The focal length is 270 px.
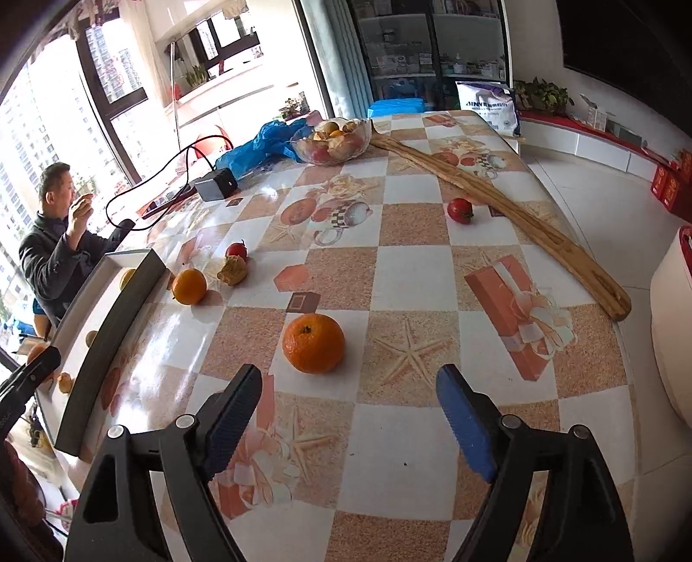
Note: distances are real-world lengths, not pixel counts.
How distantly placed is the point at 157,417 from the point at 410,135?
497 millimetres

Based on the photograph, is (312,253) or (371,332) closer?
(371,332)

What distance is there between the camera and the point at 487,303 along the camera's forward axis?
166 mm

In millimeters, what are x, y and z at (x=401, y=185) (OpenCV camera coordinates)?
(59, -123, 278)

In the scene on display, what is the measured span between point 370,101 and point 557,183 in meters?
1.188

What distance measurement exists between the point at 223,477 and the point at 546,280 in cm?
26.4

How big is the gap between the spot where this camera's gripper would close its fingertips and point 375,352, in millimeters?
38

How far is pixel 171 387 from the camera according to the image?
0.575 ft

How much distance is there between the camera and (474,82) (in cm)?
102.9

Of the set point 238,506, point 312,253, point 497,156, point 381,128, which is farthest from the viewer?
point 381,128

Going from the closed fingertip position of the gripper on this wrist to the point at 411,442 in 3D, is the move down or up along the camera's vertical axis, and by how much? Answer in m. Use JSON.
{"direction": "down", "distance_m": 0.042}

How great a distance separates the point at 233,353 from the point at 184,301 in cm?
8.2

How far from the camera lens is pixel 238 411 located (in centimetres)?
8.4

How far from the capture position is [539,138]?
1.168m

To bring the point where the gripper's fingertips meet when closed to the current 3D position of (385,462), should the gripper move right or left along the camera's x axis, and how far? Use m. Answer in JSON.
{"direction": "right", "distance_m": 0.018}

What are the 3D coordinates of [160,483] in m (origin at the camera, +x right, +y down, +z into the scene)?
(-0.139, 0.139, 0.123)

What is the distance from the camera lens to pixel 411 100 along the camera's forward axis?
3.459ft

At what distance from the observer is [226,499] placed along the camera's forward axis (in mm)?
116

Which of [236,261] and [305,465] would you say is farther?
[236,261]

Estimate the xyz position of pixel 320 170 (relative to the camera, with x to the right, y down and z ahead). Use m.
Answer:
(-0.040, -0.177, 0.350)

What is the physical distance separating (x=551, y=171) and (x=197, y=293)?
1.804 meters

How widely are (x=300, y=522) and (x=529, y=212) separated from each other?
0.998 feet

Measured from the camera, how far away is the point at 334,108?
122.8 centimetres

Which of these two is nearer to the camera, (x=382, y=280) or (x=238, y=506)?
(x=238, y=506)

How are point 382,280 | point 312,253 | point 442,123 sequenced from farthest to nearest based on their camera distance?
point 442,123 > point 312,253 > point 382,280

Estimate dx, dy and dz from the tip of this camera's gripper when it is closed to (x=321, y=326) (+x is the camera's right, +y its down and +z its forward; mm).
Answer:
(-16, -19, 22)

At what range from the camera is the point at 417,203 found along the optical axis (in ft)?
0.824
